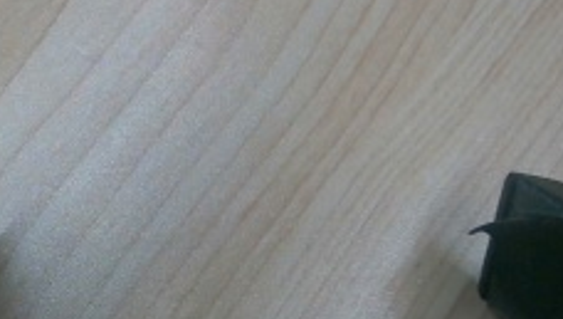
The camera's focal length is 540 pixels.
I need the actual distance from point 312,166 to point 339,105, not the on-screen one. Report lengths in centimeters.
~1.6 cm
What's the z-distance of point 312,166 from the camera? Report lengths in centimeters.
~10.8 cm
Camera distance of point 339,105? Report lengths in centimeters.
~11.6 cm
Find the depth of point 235,139. Report lengths in centimeters.
~10.8 cm
How far into the scene is point 114,134, counting from the camera? Report lengths in centimeters.
~10.4 cm
Can you tell how far point 529,87 is from the camera? Report lengths in centimeters.
~12.5 cm
